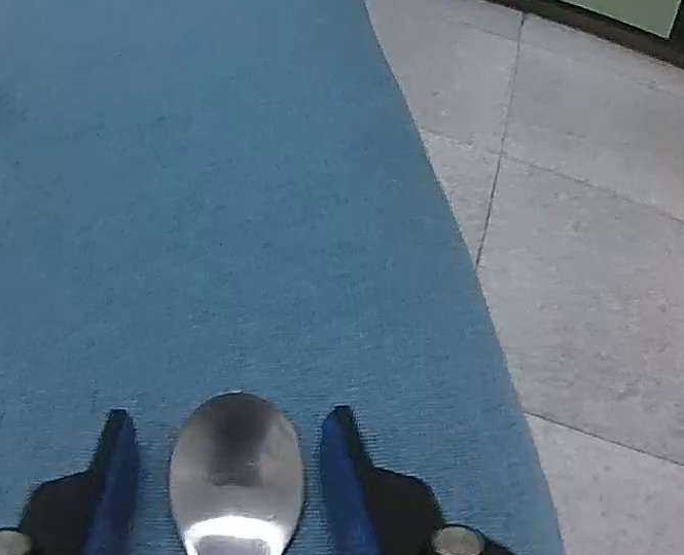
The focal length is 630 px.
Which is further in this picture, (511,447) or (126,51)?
(126,51)

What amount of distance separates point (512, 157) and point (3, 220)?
40.15 inches

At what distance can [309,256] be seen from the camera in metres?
0.162

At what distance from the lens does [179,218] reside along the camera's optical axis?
16.6cm

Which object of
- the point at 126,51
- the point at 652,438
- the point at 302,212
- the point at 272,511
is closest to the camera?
the point at 272,511

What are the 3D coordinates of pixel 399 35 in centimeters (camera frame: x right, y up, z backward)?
(14.0, 52.7, -131.9)

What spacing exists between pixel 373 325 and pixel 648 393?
2.552 feet

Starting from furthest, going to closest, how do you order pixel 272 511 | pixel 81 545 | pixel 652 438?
pixel 652 438 → pixel 272 511 → pixel 81 545

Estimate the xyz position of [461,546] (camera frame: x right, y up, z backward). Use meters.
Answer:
(0.017, -0.036, -0.079)

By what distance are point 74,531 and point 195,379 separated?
6.0 centimetres

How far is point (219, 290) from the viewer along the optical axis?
0.152 meters

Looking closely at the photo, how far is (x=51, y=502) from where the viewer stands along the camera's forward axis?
8.2cm

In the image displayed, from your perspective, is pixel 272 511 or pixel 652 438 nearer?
pixel 272 511

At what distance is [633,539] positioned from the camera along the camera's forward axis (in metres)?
0.653

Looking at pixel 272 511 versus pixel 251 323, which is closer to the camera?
pixel 272 511

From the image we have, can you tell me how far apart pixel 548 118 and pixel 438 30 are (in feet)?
1.189

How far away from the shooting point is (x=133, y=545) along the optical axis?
10.8 cm

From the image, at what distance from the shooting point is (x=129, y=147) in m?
0.183

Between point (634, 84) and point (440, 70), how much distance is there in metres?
0.512

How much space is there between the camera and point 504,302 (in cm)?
85.7

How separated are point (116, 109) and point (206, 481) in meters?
0.136

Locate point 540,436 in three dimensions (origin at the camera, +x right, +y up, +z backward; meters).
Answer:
(0.247, -0.191, -0.732)

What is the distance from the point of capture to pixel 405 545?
0.268 feet
